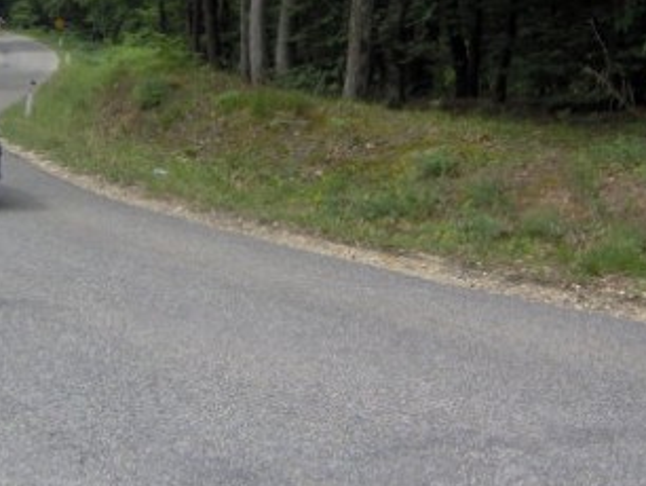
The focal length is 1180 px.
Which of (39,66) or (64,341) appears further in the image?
(39,66)

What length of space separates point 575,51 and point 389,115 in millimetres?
3729

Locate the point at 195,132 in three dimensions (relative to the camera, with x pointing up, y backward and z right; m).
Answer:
(1.72, -18.09, -1.98)

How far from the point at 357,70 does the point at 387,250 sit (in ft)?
26.5

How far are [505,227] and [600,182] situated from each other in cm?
122

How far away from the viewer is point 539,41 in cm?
1841

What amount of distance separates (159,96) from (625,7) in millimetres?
8382

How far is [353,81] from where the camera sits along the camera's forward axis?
719 inches

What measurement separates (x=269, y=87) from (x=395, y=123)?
456cm

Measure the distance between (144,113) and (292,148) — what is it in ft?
18.3

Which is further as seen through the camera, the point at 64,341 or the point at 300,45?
the point at 300,45

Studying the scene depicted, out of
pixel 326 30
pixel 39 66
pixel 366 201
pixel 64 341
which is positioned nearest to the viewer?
pixel 64 341

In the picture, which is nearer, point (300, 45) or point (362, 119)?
point (362, 119)

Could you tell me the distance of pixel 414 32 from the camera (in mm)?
20183

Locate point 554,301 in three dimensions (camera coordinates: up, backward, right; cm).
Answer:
(-41, -869, 168)

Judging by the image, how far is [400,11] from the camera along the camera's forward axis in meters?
19.6

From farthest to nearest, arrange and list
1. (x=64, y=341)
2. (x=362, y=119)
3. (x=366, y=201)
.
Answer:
(x=362, y=119) > (x=366, y=201) > (x=64, y=341)

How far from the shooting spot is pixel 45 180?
50.8 ft

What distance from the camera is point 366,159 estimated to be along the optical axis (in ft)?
46.6

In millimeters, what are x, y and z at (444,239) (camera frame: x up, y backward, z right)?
(36, -10859, 1110)

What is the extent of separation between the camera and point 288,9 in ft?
67.4

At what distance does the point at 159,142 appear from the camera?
18.7 meters

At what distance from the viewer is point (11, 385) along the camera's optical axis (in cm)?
592
